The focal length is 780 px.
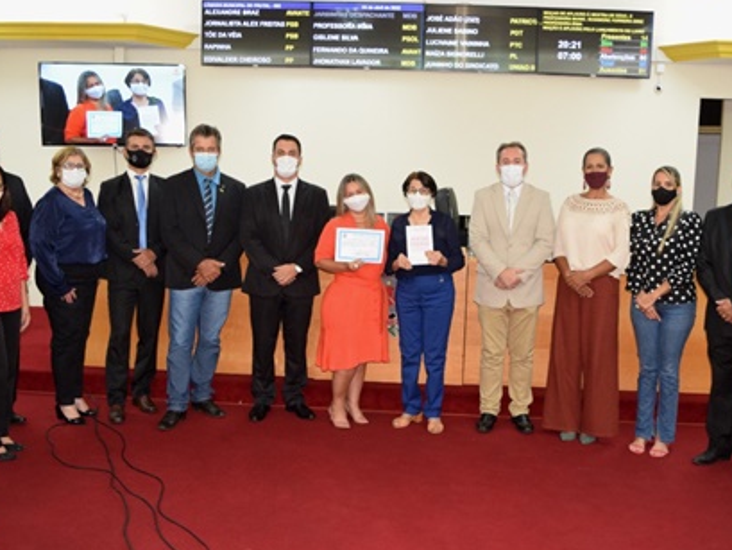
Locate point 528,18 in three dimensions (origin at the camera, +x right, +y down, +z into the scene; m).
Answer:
(1.50, -2.36, 7.13)

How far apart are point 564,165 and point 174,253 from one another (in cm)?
428

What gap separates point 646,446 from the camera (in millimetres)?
4555

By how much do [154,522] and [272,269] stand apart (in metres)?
1.61

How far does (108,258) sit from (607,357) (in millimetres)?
3025

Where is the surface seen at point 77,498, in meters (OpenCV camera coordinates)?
(-1.37, 1.06, 3.81)

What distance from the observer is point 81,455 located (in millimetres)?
4338

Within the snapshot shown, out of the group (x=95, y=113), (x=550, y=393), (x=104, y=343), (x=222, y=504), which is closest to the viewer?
(x=222, y=504)

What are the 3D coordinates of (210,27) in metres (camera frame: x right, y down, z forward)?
(-1.47, -2.33, 7.41)

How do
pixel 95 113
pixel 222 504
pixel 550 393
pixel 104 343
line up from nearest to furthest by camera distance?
pixel 222 504, pixel 550 393, pixel 104 343, pixel 95 113

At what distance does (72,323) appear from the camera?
4669 millimetres

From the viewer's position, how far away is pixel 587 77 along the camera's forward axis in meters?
7.32

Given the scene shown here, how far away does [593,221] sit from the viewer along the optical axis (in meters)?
4.35

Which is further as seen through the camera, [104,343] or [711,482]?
[104,343]

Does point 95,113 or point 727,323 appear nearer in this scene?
point 727,323

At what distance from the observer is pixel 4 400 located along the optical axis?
425 cm

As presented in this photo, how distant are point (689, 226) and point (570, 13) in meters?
3.59

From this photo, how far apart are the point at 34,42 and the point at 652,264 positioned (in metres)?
5.87

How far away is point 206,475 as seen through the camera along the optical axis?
4.09 meters

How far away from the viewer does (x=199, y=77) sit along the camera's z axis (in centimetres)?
756

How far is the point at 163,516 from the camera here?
11.9ft

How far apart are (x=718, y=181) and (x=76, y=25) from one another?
22.7ft
